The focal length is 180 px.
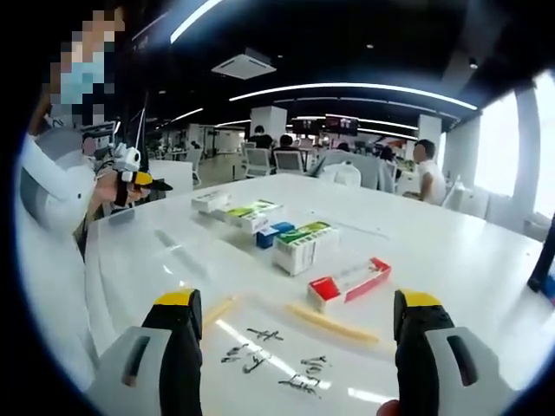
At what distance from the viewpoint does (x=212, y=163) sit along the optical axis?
4.518m

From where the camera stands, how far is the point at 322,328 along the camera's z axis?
0.173 m

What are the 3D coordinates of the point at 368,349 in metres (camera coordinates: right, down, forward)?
(0.078, 0.147, 0.143)

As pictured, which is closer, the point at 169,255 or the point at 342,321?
the point at 342,321

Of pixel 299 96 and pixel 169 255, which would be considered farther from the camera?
pixel 299 96

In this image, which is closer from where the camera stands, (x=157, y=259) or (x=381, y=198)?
(x=157, y=259)

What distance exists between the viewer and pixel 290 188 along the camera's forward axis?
85.7cm

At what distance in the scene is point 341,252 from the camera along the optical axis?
35.9 centimetres

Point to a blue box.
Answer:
(274, 233)

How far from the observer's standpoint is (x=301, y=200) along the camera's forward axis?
26.76 inches

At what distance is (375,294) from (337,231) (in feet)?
0.463

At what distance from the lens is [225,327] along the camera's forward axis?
0.162 metres

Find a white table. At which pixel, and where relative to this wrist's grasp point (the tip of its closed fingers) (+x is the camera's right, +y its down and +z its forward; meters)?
(451, 251), offset (0.413, 0.055, 0.229)

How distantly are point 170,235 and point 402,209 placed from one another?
810 millimetres

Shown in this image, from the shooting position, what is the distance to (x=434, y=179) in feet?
4.019

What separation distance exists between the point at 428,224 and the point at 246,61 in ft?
11.736

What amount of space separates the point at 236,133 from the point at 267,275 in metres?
5.183

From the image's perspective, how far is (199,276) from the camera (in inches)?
9.98

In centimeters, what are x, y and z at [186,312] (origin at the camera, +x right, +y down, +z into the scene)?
(-5.6, 5.2, 7.2)
